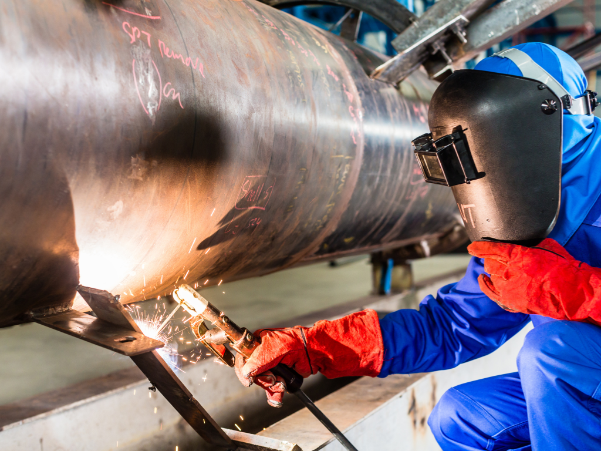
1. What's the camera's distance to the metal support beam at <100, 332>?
1.15 m, roughly.
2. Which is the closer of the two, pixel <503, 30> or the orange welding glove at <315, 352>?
The orange welding glove at <315, 352>, it seems.
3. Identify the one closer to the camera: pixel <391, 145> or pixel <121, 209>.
Pixel <121, 209>.
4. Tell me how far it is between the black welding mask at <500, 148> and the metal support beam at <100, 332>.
The distance is about 0.71 m.
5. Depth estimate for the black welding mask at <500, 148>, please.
Looks like 1.24 m.
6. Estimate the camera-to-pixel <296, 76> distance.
1.38 m, roughly.
